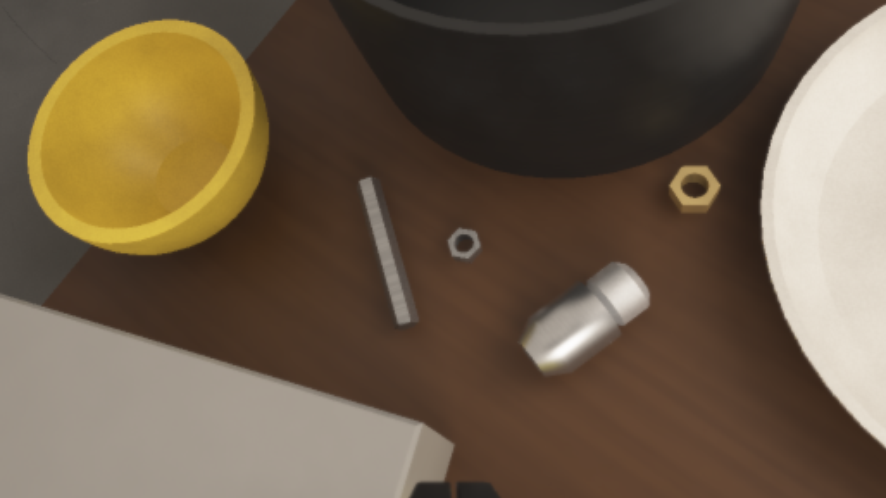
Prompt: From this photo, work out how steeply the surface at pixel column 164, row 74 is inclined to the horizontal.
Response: 68 deg

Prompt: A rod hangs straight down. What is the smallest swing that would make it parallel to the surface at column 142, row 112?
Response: 35 deg

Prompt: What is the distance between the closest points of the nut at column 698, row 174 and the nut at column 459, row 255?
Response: 0.061 m

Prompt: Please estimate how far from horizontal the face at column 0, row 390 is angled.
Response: 0 deg

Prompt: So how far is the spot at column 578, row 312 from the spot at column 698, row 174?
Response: 0.062 m

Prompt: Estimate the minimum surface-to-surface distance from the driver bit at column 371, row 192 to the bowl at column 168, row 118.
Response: 0.032 m

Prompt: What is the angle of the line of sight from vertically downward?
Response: 22 deg

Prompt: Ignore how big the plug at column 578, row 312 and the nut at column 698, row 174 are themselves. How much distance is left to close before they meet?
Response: 0.027 m

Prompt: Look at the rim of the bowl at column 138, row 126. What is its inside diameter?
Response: 0.071 m

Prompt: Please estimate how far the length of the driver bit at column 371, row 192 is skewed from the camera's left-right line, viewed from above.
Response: 74 deg

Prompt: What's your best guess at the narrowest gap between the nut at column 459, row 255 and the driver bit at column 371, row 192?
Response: 0.016 m

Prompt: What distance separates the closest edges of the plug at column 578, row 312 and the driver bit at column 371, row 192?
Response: 0.033 m

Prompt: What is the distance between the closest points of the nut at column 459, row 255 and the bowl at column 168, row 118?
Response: 0.065 m

